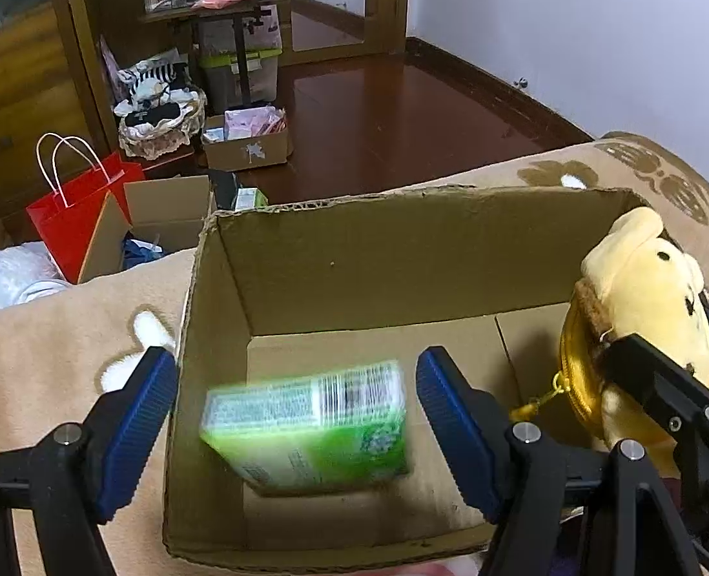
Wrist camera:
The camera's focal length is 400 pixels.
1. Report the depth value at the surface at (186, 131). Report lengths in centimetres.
94.3 centimetres
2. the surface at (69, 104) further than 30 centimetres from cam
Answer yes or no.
yes
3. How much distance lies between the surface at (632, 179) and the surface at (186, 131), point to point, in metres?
1.011 metres
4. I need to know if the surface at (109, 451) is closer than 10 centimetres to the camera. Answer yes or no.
yes
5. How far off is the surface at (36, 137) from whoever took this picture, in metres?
0.845 metres
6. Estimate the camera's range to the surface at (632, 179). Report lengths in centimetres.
39.0 centimetres
